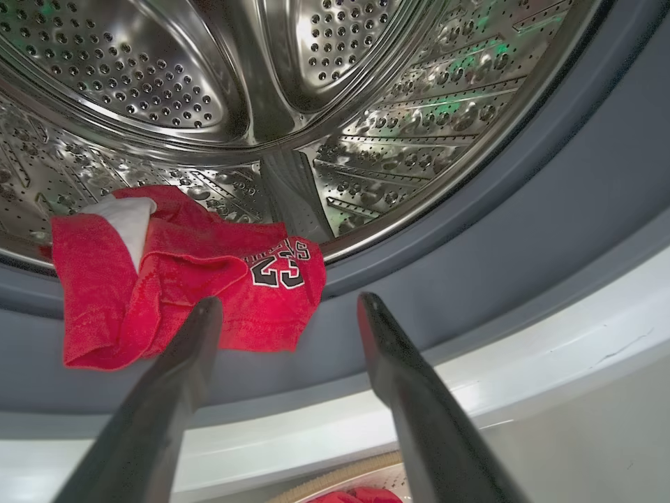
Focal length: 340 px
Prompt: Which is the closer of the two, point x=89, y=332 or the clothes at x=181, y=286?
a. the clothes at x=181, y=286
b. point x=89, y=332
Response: b

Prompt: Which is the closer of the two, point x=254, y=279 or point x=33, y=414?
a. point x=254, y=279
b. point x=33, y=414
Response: b

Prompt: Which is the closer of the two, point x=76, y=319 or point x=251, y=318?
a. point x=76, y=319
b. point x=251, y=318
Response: a

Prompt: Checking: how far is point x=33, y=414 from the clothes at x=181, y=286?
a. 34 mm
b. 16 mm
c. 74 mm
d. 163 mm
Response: c

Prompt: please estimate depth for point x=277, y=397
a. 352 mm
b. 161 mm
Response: b

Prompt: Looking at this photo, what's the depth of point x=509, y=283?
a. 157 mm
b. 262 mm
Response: a

